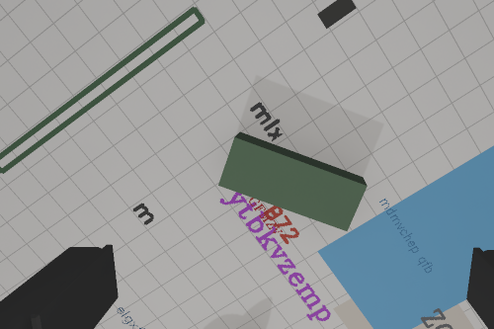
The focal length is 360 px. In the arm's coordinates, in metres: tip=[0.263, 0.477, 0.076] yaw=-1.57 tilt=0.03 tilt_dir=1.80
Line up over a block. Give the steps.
Block: pixel (292, 181)
Spot straight below the gripper: (298, 200)
Offset right in the image: about -0.003 m
Offset up in the image: about 0.008 m
Image right, in the arm's axes = (cos(yaw), sin(yaw)) = (cos(-1.57), sin(-1.57)) = (0.001, -1.000)
Image up, in the arm's axes = (-sin(yaw), cos(yaw)) = (1.000, 0.001)
Move = offset right * image right + offset up * image up = -0.003 * (0.001, -1.000) + 0.008 * (1.000, 0.001) = (0.008, 0.003) m
New position = tip + move = (0.263, 0.477) + (0.008, 0.003) = (0.271, 0.480) m
Distance to move = sqrt(0.008^2 + 0.003^2) = 0.009 m
Lined up already (within 0.02 m)? 0.009 < 0.02, so yes
